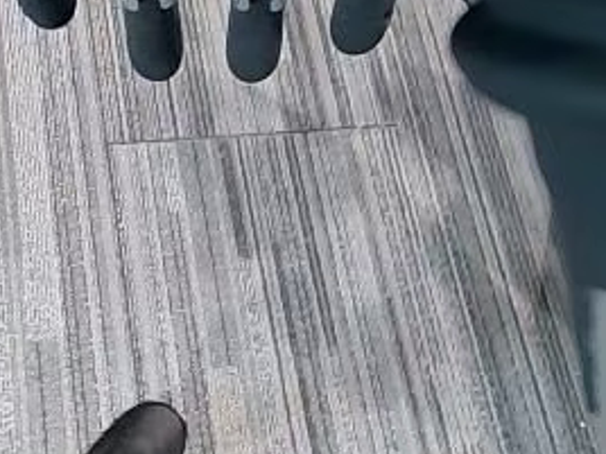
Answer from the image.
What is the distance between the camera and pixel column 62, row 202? About 58.9 cm from the camera.
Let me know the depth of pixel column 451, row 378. Roughly 63.9 cm from the viewpoint.
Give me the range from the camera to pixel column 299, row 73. About 70.2 cm from the camera.
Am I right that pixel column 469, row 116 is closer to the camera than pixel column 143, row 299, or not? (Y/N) N
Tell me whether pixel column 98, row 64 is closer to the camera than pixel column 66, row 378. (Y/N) N
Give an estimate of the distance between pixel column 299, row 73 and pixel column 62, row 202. I get 26.6 cm.
